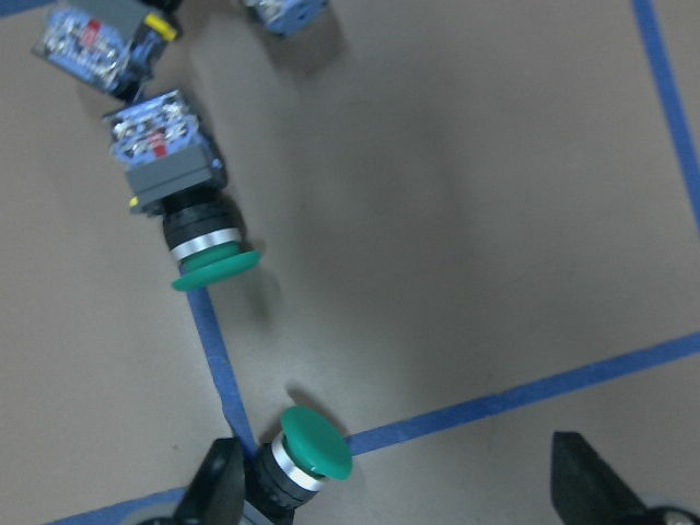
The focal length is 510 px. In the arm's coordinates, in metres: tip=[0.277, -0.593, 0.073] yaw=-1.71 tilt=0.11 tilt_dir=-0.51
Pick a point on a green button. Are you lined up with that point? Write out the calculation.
Green button: at (317, 447)
Going straight down, the gripper lands at: (374, 385)
Offset right in the picture ≈ -0.026 m
Offset up in the picture ≈ -0.017 m
Picture right, in the arm's axes = (cos(yaw), sin(yaw)) = (cos(-1.71), sin(-1.71)) = (-0.139, -0.990)
Picture up, in the arm's axes = (-sin(yaw), cos(yaw)) = (0.990, -0.139)
Move = offset right × picture right + offset up × picture up = -0.026 × (-0.139, -0.990) + (-0.017) × (0.990, -0.139) = (-0.013, 0.028) m
Goal = tip + move = (0.277, -0.593) + (-0.013, 0.028) = (0.264, -0.565) m
Distance to move = √((-0.013)² + 0.028²) = 0.031 m
Lined up (within 0.02 m)? 0.031 ≥ 0.02, so no
